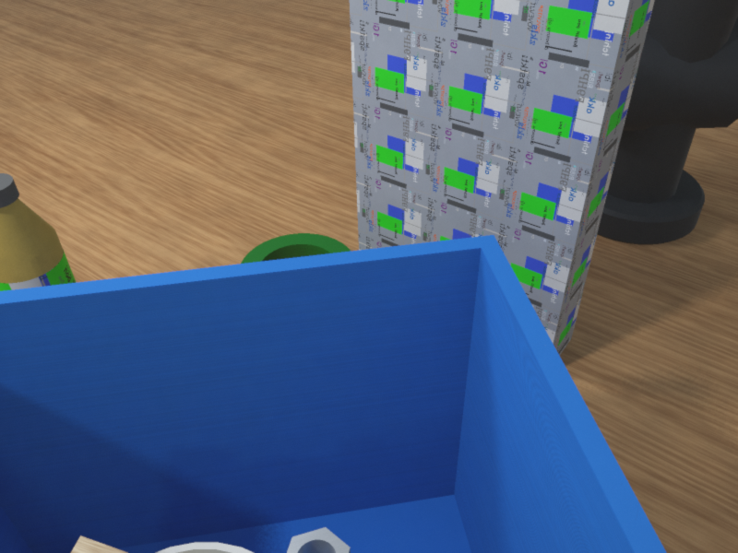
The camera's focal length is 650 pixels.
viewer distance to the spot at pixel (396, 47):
0.462 meters.
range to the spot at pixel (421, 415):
0.395 meters.
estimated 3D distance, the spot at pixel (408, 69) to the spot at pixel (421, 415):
0.244 meters.
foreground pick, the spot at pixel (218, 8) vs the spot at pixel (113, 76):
The spot at pixel (113, 76).
